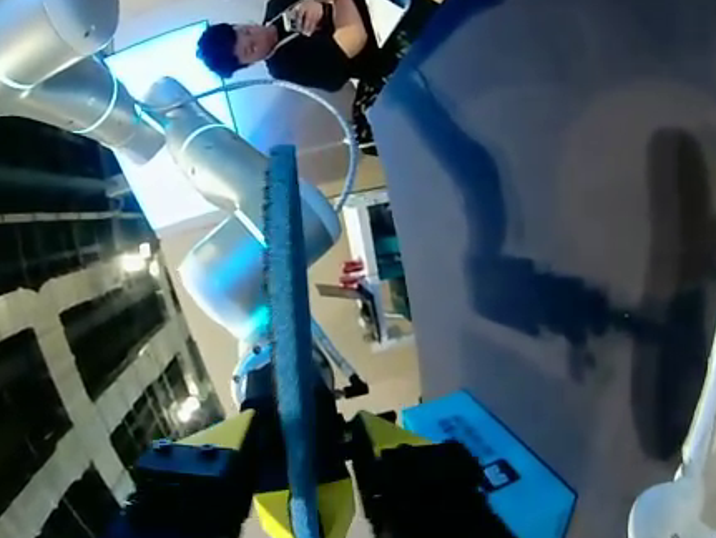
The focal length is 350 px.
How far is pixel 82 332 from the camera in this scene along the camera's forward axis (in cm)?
381.8

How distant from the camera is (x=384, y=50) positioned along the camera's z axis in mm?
1001

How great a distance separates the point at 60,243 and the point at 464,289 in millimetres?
5385

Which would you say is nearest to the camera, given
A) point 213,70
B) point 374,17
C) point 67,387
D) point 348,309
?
point 374,17

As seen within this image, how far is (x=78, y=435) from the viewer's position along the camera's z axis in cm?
311.7

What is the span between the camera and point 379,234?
69.74 inches

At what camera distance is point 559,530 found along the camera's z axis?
31.2cm

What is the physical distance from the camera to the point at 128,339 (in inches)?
192.77

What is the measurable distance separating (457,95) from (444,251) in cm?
29.1

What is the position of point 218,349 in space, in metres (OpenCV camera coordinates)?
(-0.990, 0.580, 2.332)

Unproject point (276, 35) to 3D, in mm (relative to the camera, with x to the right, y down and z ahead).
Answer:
(-260, -840, 1034)

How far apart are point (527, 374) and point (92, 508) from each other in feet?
17.117

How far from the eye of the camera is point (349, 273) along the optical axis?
1806 mm

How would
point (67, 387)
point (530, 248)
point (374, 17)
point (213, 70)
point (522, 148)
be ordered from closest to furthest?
point (522, 148)
point (530, 248)
point (374, 17)
point (213, 70)
point (67, 387)

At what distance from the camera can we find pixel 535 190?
0.349 m

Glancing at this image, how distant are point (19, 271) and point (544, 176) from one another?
4983 millimetres

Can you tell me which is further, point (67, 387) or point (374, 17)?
point (67, 387)

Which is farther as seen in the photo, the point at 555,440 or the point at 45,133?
the point at 45,133

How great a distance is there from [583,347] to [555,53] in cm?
29.0

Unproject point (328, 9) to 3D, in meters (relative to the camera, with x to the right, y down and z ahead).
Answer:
(-0.067, -0.885, 0.956)

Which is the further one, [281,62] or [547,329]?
[281,62]

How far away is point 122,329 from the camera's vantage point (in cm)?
479.6

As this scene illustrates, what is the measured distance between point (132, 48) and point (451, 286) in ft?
5.247
